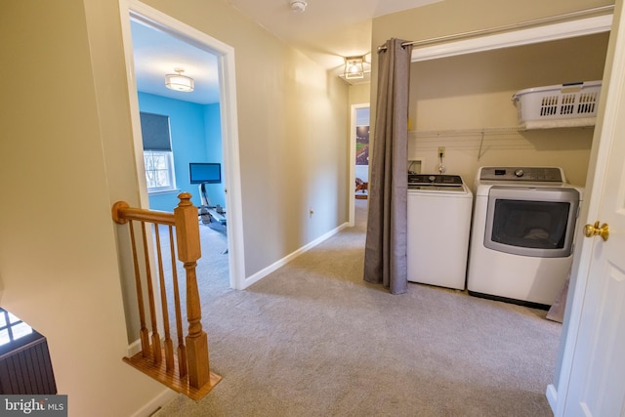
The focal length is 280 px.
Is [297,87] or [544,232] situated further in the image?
[297,87]

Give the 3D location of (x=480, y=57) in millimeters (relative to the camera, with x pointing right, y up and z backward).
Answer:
(1642, 1475, -2695)

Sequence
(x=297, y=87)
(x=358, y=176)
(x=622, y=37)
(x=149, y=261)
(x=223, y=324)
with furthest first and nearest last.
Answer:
(x=358, y=176), (x=297, y=87), (x=223, y=324), (x=149, y=261), (x=622, y=37)

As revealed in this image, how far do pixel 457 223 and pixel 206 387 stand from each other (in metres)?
2.15

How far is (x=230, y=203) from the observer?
2.45m

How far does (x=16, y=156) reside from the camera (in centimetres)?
117

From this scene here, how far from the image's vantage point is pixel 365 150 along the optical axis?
8148mm

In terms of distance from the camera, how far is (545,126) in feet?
7.35

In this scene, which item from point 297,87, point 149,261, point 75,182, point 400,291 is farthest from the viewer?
point 297,87

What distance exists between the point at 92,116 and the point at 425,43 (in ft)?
7.82

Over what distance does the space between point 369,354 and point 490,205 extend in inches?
59.1

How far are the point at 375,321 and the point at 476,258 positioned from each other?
1036mm

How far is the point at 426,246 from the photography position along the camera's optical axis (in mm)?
2500

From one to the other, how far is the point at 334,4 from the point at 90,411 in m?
3.01

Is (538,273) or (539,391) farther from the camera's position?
(538,273)

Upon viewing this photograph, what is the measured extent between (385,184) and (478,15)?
1.44m

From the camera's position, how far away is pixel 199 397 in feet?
4.21

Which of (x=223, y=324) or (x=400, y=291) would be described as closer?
(x=223, y=324)

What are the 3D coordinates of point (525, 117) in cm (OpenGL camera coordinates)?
(180, 77, -233)

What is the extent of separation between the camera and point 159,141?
5.18 meters

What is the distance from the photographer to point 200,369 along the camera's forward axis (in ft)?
4.25

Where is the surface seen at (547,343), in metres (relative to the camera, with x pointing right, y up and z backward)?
(1.52, -0.87, -1.78)

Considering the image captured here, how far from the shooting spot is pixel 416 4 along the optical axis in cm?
223
